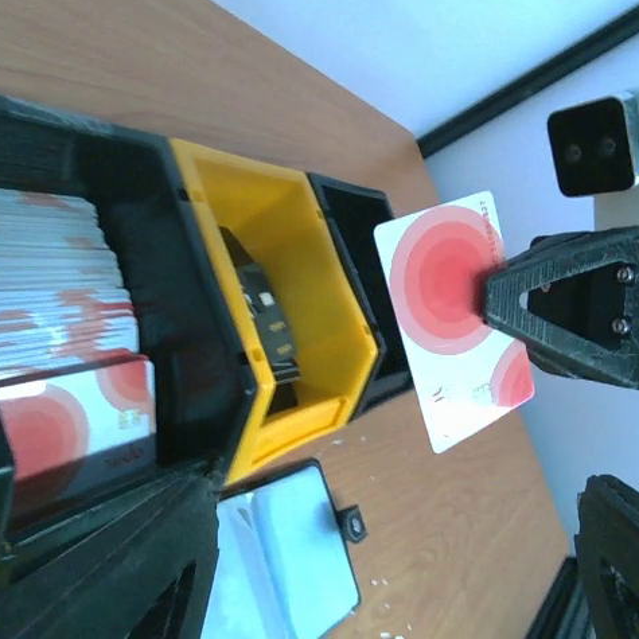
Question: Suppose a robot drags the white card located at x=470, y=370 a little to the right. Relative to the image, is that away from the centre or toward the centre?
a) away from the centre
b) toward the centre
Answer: a

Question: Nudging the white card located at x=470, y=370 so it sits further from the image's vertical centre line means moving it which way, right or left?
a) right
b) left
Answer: a

